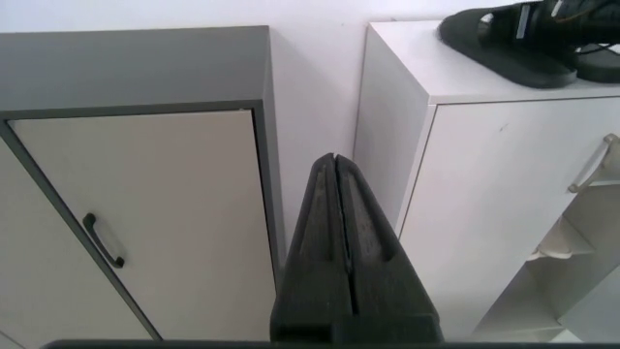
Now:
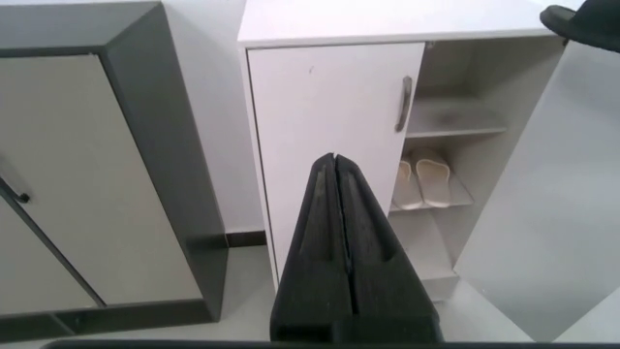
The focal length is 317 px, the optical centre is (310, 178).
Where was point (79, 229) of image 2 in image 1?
[172, 291]
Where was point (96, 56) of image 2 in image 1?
[249, 112]
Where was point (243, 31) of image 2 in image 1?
[421, 79]
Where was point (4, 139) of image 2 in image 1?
[115, 202]
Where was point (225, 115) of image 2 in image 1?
[314, 151]
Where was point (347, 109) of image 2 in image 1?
[524, 169]
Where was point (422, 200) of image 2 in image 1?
[539, 250]
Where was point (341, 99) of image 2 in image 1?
[522, 159]
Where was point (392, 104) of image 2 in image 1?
[577, 163]
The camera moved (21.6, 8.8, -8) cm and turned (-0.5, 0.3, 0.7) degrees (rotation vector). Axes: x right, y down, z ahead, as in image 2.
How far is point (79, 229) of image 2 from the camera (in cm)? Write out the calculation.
Same point in image 1: (172, 291)
Lens distortion: small
Without the rotation = (172, 291) rotated by (0.5, -0.3, -0.7) degrees = (172, 290)
Disparity in x = 172 - 79 = 93 px
Pixels from centre = 172 - 310 = -138 px
Depth = (focal length * move right - pixels from centre * move ahead) / disparity = (317 * 21.6 - (-138) * (-8)) / 93 = (6847.2 - 1104) / 93 = 5743.2 / 93 = 61.8 cm
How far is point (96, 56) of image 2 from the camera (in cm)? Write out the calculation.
Same point in image 1: (249, 112)
Lens distortion: small
Without the rotation = (249, 112) rotated by (0.5, -0.3, -0.7) degrees = (246, 110)
Disparity in x = 246 - 96 = 150 px
Pixels from centre = 246 - 310 = -64 px
Depth = (focal length * move right - pixels from centre * move ahead) / disparity = (317 * 21.6 - (-64) * (-8)) / 150 = (6847.2 - 512) / 150 = 6335.2 / 150 = 42.2 cm
